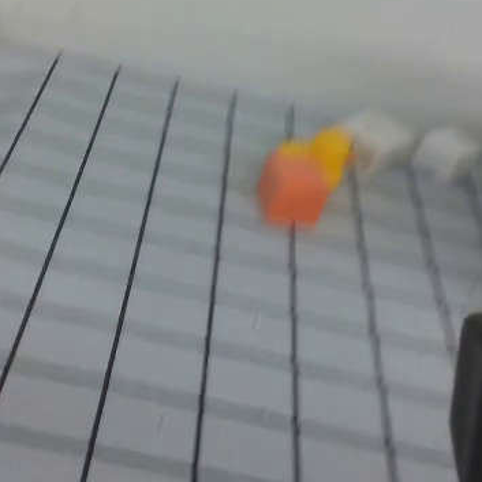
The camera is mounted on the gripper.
Prompt: Quick check: width of the white block seen at [447, 150] (mm)? Number only.
Response: 43

Prompt: Depth to the white block seen at [447, 150], please. Answer in mm. Number only.
Response: 643

